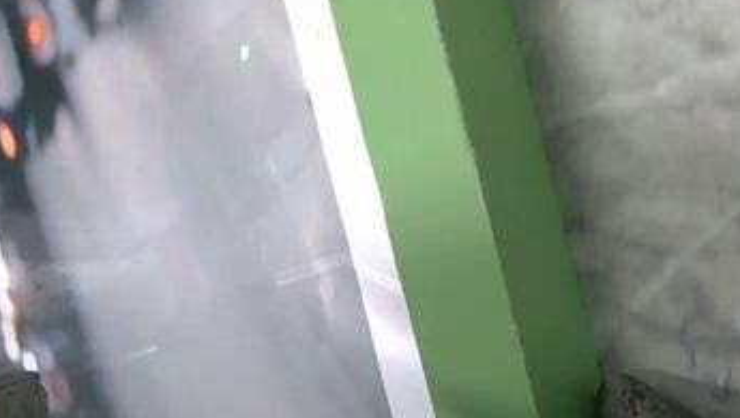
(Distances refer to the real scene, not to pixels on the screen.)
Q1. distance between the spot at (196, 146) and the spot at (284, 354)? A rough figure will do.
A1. 0.05 m

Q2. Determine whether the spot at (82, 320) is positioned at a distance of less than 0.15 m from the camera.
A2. no

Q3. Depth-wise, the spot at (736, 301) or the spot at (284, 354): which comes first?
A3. the spot at (736, 301)

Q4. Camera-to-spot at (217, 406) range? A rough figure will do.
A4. 0.21 m

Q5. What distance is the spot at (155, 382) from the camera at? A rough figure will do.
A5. 0.22 m

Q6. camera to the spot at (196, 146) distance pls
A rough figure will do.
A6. 0.20 m

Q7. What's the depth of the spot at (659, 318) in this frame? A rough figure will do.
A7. 0.14 m

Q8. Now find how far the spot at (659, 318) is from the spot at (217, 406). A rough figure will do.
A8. 0.10 m

